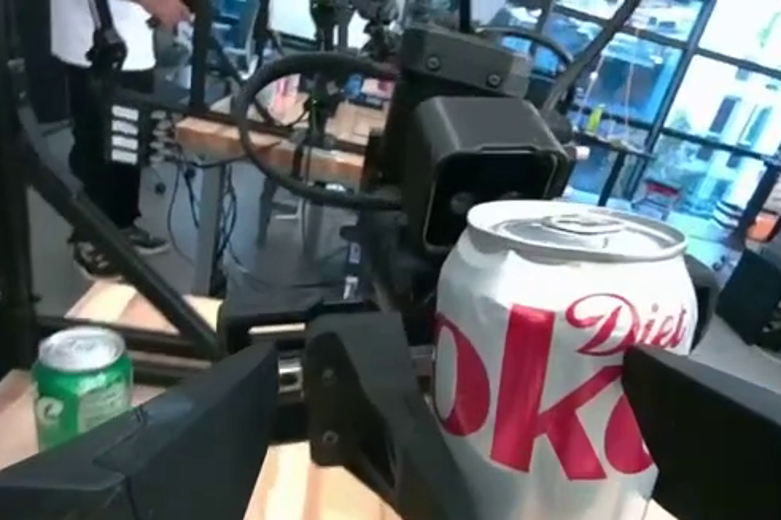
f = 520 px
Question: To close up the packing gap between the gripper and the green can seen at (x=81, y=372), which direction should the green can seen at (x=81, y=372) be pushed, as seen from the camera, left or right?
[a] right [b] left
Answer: a

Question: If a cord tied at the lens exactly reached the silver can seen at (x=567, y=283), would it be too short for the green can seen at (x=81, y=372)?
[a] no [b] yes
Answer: b

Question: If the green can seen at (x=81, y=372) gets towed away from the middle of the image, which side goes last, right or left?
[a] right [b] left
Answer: a

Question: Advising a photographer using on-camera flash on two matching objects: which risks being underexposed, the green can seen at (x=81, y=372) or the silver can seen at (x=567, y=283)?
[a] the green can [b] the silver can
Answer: a

